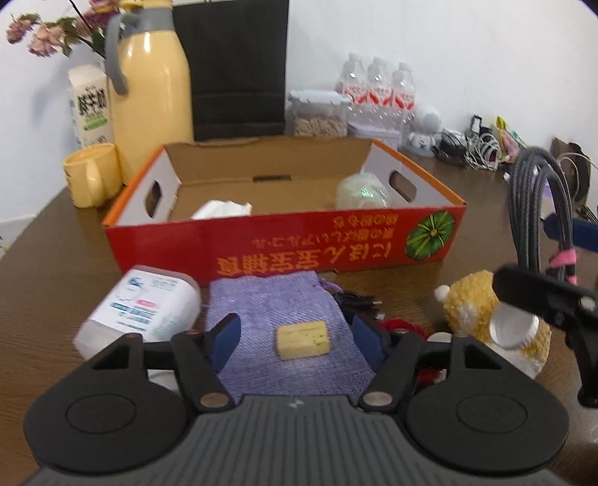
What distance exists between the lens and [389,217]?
0.23 m

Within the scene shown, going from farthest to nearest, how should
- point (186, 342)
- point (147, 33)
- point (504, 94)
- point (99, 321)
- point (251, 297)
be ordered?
point (504, 94) > point (147, 33) > point (251, 297) > point (99, 321) > point (186, 342)

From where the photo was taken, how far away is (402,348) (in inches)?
3.41

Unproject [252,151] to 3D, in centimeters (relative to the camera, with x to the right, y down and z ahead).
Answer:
(-6.7, -14.5, 39.0)

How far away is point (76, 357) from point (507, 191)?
2.594 feet

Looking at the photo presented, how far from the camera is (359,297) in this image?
0.21m

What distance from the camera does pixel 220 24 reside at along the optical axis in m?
0.38

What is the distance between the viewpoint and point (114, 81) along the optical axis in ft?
0.89

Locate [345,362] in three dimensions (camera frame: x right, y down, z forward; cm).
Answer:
(2.9, 6.7, 15.5)

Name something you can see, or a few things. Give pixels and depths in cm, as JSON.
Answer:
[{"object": "white bottle", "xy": [146, 303], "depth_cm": 16.0}, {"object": "milk carton", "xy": [90, 108], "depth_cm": 36.2}, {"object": "cardboard box", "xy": [284, 251], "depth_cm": 22.4}]

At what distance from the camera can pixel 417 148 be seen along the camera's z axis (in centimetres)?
64.4

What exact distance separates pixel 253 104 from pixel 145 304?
45.0 centimetres

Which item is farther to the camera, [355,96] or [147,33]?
[355,96]

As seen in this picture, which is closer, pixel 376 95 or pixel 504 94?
pixel 376 95

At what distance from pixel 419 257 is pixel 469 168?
52.3cm

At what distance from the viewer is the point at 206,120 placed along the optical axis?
0.49 metres

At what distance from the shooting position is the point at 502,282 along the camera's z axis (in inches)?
3.92

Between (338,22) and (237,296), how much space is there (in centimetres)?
63.3
